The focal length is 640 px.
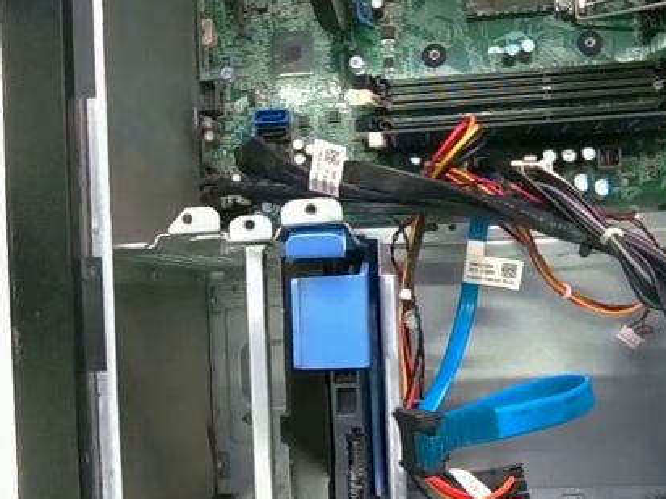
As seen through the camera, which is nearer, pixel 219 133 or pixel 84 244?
pixel 84 244

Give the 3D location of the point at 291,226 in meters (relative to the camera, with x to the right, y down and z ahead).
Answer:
(-0.012, -0.006, 0.183)

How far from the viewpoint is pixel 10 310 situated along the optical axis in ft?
0.570

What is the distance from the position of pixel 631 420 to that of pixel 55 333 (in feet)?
0.897

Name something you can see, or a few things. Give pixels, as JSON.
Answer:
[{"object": "blue flat cable", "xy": [493, 414]}]

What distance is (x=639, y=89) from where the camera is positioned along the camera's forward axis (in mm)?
301

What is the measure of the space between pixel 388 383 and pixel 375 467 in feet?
0.082

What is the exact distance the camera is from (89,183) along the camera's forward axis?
0.180 metres

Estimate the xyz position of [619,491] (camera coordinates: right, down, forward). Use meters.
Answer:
(0.144, 0.122, 0.312)

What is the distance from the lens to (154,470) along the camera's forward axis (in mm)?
241

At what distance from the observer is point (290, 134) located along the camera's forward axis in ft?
1.069

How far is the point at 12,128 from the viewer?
0.177 metres

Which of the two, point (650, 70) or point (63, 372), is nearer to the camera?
point (63, 372)

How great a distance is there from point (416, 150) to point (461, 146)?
62 millimetres

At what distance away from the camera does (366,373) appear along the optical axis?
0.606 feet

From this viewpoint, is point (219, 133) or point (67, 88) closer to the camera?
point (67, 88)

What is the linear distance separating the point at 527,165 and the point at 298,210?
0.148 metres

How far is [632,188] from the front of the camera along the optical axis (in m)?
0.306
